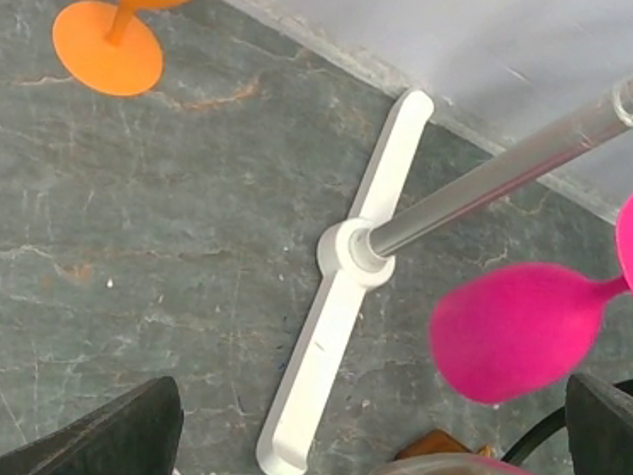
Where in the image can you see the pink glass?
(523, 331)

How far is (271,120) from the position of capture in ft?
1.80

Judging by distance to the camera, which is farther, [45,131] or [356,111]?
[356,111]

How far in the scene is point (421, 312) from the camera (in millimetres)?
554

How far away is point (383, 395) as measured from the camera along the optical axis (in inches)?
19.89

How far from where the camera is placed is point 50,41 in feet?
1.57

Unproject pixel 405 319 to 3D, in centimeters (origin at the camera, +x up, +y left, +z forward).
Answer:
(-6.8, -7.4, 54.3)

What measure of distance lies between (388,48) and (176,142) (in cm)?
21.1

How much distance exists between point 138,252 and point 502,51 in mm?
341

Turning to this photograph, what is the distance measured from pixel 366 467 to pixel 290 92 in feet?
1.01

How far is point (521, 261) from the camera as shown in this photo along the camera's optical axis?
25.28 inches

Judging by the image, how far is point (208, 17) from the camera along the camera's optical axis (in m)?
0.56

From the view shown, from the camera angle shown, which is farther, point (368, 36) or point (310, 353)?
point (368, 36)

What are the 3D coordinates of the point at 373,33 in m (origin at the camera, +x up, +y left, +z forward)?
(0.172, -0.050, 0.579)

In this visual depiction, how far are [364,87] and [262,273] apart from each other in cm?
21.9

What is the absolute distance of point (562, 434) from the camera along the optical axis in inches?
23.07

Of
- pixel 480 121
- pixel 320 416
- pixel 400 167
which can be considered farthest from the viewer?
pixel 480 121

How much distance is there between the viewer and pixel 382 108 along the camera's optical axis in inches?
24.34
